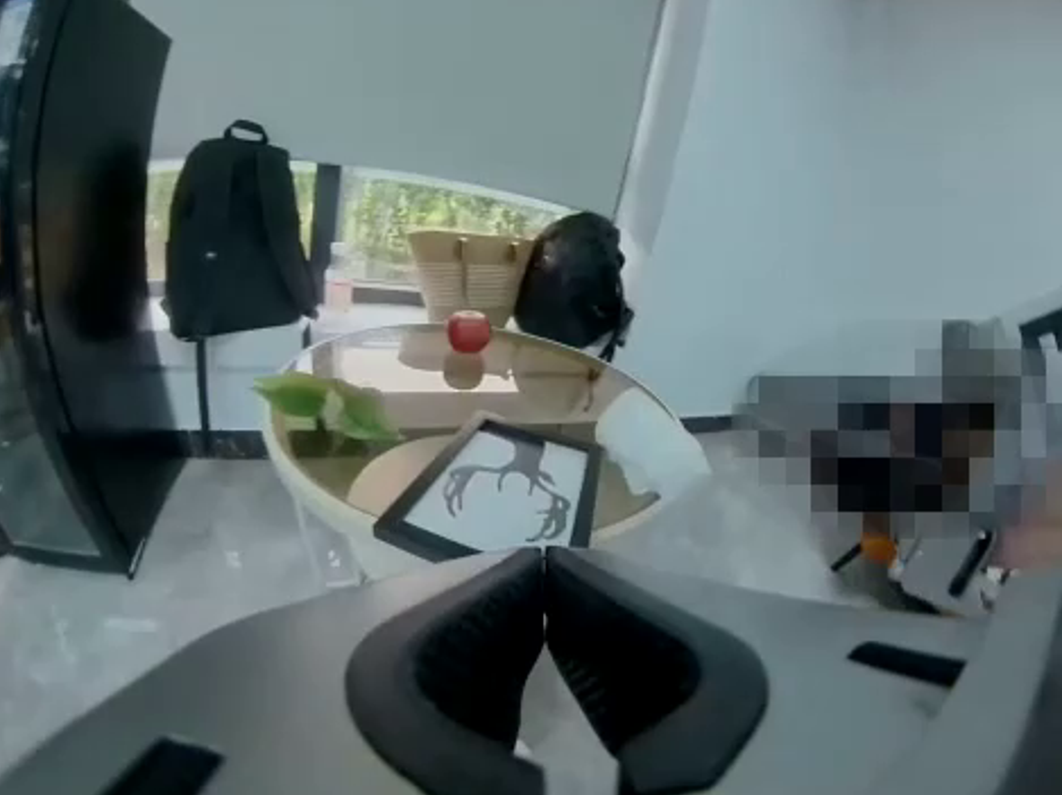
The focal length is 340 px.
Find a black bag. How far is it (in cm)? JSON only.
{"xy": [578, 284], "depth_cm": 88.0}
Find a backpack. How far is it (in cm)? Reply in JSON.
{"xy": [241, 225], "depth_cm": 60.9}
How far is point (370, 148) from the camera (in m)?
0.785
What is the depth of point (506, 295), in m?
0.978
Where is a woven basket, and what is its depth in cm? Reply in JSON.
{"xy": [463, 259], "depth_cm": 86.5}
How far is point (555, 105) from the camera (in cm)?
90.5
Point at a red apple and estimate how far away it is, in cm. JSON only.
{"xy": [467, 331], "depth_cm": 58.7}
